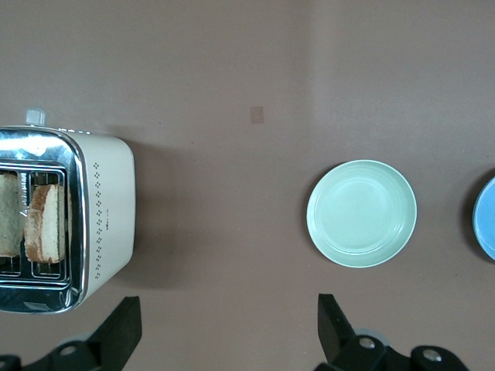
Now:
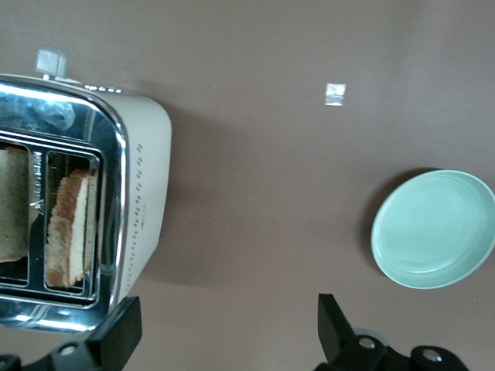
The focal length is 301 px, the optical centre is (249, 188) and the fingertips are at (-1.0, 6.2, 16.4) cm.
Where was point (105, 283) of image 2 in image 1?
[75, 267]
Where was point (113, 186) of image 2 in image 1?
[75, 192]
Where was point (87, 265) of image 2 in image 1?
[62, 255]
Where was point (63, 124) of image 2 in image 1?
[39, 152]
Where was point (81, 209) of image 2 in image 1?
[52, 208]
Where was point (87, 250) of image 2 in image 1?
[61, 242]
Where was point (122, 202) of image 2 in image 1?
[82, 203]
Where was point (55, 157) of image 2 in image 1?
[38, 178]
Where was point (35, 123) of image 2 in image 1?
[21, 153]
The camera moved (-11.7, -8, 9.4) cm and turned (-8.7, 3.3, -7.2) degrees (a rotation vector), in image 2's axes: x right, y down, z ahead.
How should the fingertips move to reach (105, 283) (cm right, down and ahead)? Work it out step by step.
Same point in image 1: (75, 267)
Lens distortion: small
Without the rotation = (75, 267) rotated by (8.7, -3.3, 7.2) degrees = (49, 198)
Disparity in y = 198 - 283 = -85 px
Pixels from centre = 198 - 188 = 10 px
Depth = (focal length · move down - pixels from centre · move ahead) / disparity = (301 · (-8) - 10 · 9.4) / (-85) = (-2408 - 94) / (-85) = -2502 / (-85) = 29.4 cm
Right of the camera ≈ -14.3 cm
Down from the camera ≈ 9.3 cm
Offset = (right, down, depth) - fingertips = (-14.3, 9.3, 29.4) - (-1.0, 6.2, 16.4) = (-13.3, 3.1, 13.0) cm
Would the fingertips close on that exact spot? no
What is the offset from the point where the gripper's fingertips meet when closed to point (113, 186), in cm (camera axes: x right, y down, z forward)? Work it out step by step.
Same point in image 1: (75, 192)
Lens distortion: small
Without the rotation = (75, 192) rotated by (8.7, -3.3, 7.2) degrees = (52, 121)
Disparity in y = 121 - 186 = -65 px
Pixels from centre = 121 - 188 = -67 px
Depth = (focal length · move down - pixels from centre · move ahead) / disparity = (301 · (-8) - (-67) · 9.4) / (-65) = (-2408 - (-629.8)) / (-65) = -1778.2 / (-65) = 27.4 cm
Right of the camera = (x - centre x) · depth / focal length = (113 - 249) · 27.4 / 301 = -12.4 cm
Down from the camera = (y - centre y) · depth / focal length = (186 - 188) · 27.4 / 301 = -0.2 cm
Offset = (right, down, depth) - fingertips = (-12.4, -0.2, 27.4) - (-1.0, 6.2, 16.4) = (-11.4, -6.4, 11.0) cm
Would the fingertips close on that exact spot? no
